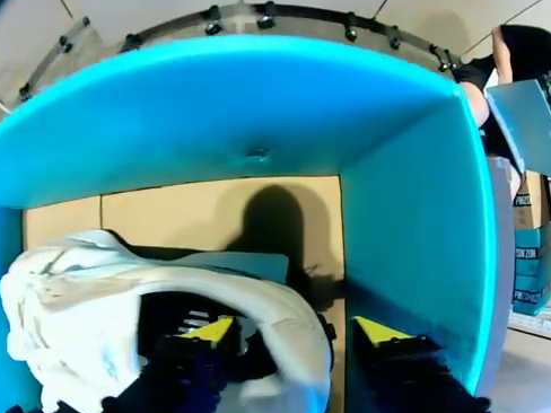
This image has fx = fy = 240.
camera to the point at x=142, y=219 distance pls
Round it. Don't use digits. seventeen centimetres
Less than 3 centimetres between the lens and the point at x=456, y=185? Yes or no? no
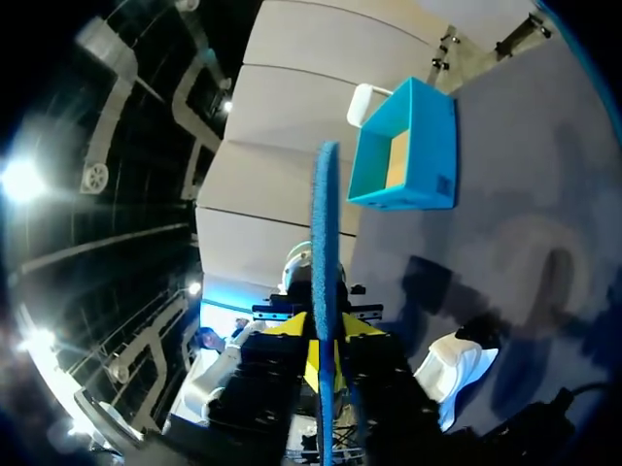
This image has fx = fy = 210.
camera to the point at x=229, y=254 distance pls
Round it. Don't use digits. one hundred seventy-seven centimetres
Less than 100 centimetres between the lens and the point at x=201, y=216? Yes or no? no
